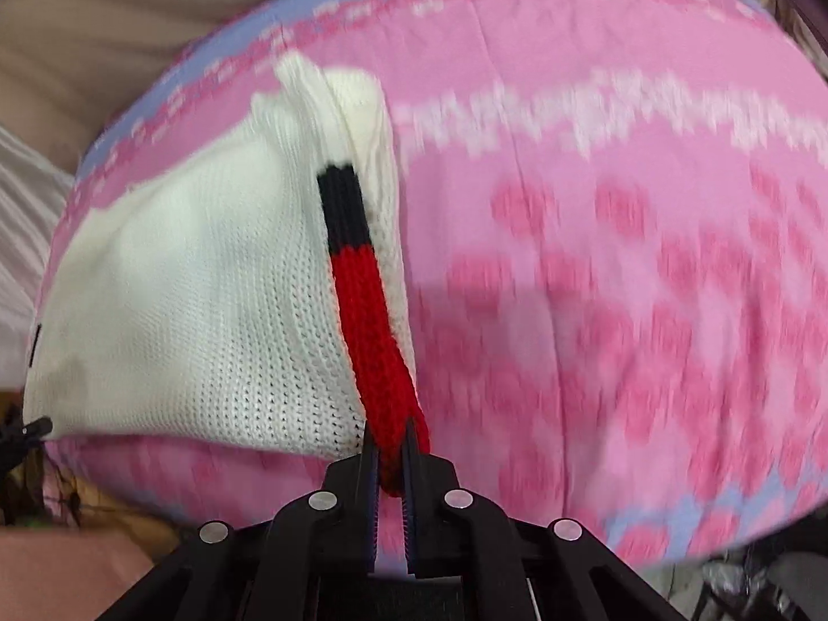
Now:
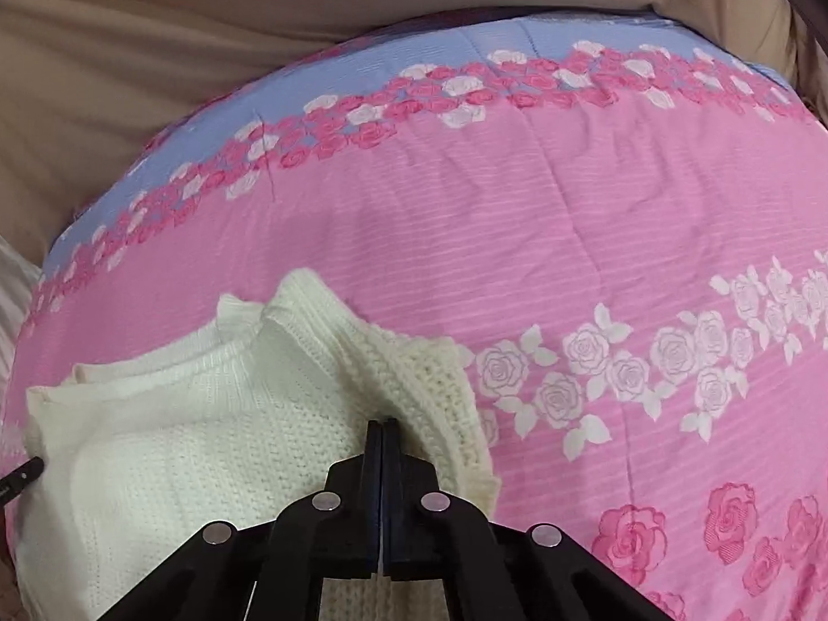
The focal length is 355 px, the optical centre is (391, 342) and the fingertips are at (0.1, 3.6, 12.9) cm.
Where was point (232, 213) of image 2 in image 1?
[259, 83]
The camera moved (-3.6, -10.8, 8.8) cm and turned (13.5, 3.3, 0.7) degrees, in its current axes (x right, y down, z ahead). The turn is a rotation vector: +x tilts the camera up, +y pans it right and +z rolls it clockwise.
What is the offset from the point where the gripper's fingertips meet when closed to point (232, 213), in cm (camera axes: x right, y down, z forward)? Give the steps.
Match in image 1: (259, 83)
Lens distortion: too large to triangulate
Depth ≈ 25.9 cm
Right of the camera ≈ -13.2 cm
Down from the camera ≈ -10.7 cm
From the fingertips = (right, down, depth) - fingertips = (-13.2, -10.7, 25.9) - (0.1, 3.6, 12.9) = (-13.3, -14.3, 13.0) cm
Would the fingertips close on that exact spot? no
